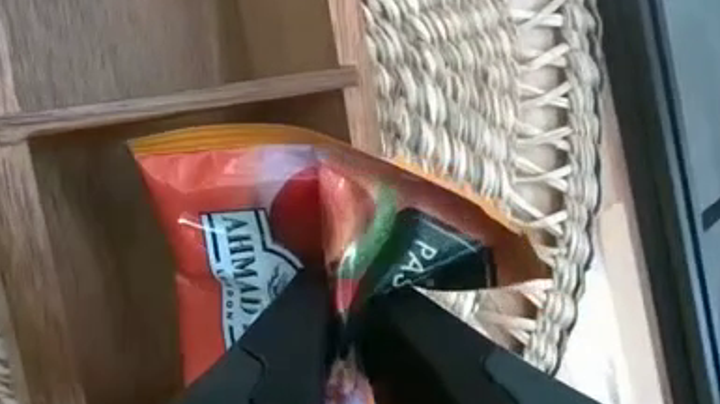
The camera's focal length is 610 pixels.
my fingertips and the red-orange tea sachet near (245, 249), less than 4 cm apart? Reply YES or NO.
YES.
